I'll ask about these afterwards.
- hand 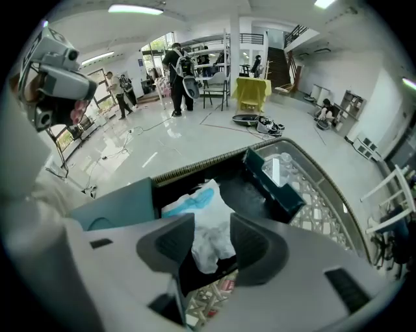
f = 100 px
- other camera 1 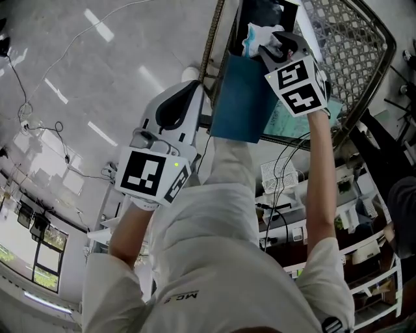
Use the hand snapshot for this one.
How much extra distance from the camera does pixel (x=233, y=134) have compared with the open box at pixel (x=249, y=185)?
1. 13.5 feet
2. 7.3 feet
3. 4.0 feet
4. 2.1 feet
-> 3
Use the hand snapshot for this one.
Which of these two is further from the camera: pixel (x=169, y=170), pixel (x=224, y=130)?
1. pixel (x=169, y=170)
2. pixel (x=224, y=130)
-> 2
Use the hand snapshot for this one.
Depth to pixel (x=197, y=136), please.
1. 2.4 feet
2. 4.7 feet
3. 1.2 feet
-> 2
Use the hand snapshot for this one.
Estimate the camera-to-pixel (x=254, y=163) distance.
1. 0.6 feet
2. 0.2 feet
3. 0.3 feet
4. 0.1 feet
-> 1
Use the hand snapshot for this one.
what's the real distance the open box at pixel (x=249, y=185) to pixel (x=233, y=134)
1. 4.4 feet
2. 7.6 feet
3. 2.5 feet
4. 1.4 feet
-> 1
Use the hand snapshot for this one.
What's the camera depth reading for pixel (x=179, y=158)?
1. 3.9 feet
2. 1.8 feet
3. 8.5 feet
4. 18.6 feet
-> 1
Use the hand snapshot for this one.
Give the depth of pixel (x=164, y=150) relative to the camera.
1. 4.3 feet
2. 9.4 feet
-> 1
